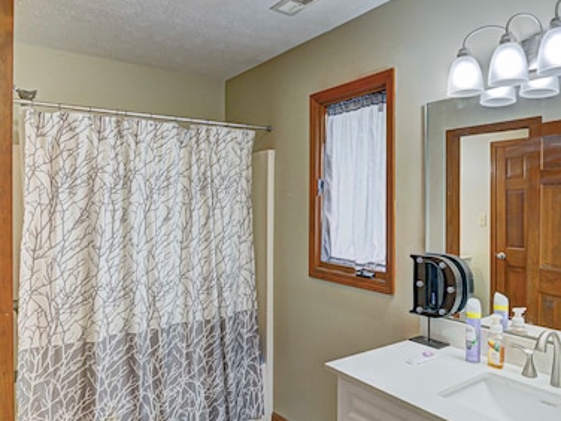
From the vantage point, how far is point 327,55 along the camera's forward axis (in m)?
2.57

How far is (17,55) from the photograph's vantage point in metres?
2.98

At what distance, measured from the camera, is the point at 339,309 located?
2508 millimetres

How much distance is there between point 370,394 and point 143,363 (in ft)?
5.14

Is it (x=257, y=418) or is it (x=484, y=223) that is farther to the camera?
(x=257, y=418)

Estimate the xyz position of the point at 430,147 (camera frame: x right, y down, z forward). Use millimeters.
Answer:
(660, -278, 1965)

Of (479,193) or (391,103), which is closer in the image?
(479,193)

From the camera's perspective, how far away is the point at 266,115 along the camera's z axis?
124 inches

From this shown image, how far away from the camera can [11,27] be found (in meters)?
0.80

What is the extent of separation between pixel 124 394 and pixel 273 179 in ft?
5.02

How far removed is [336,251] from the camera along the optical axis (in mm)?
2645

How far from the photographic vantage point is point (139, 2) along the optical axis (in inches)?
90.9

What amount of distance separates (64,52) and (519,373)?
3.12 m

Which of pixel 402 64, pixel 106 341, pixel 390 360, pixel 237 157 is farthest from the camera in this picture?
pixel 237 157

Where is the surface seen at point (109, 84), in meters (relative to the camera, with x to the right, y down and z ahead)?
(-1.14, -0.86, 3.28)

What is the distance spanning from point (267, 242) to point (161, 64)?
146 cm

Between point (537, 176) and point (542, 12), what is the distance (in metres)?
0.58

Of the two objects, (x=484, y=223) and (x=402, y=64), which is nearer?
(x=484, y=223)

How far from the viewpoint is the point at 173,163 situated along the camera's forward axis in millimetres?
2781

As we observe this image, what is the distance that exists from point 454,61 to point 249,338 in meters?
2.11

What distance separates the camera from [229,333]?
296 cm

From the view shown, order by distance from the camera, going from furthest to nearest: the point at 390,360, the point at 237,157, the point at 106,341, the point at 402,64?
1. the point at 237,157
2. the point at 106,341
3. the point at 402,64
4. the point at 390,360

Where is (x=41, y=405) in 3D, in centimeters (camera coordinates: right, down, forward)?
(-117, 97, 241)
